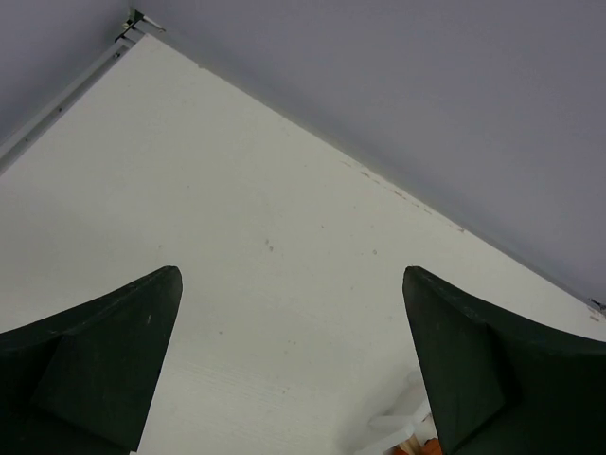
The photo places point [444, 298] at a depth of 4.1 inches.
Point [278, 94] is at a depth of 25.3 inches.
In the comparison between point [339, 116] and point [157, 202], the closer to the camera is point [157, 202].
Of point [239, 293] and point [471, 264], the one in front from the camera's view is point [239, 293].
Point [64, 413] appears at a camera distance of 3.2 inches.
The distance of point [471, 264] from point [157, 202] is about 22.1 inches.
